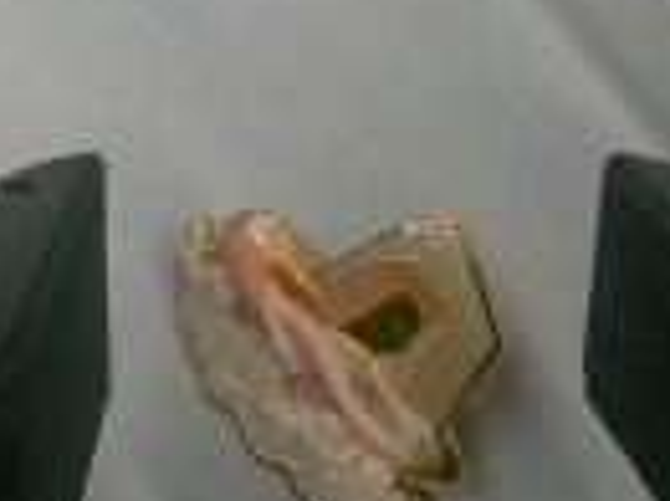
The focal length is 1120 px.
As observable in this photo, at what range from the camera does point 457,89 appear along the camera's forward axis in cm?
13.1

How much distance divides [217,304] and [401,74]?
3.6 centimetres

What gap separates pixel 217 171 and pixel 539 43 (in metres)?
0.041

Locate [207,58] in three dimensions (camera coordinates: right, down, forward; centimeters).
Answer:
(-1.5, -2.3, 13.0)

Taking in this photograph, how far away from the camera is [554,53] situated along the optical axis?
0.133 m

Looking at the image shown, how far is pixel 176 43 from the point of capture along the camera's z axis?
0.130m

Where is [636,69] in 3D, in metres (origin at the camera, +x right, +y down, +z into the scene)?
(0.035, -0.022, 0.133)

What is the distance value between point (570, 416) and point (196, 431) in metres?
0.039

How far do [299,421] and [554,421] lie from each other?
0.091ft

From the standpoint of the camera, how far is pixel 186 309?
0.390 feet

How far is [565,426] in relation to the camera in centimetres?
12.1

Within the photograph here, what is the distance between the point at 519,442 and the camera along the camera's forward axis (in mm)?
121

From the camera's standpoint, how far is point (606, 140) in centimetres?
13.0

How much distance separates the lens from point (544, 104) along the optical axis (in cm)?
13.1

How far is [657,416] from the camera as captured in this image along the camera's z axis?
9.1 centimetres

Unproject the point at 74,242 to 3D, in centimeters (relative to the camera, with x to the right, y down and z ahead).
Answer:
(-2.1, -0.1, 8.6)

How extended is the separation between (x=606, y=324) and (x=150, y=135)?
5.4 centimetres
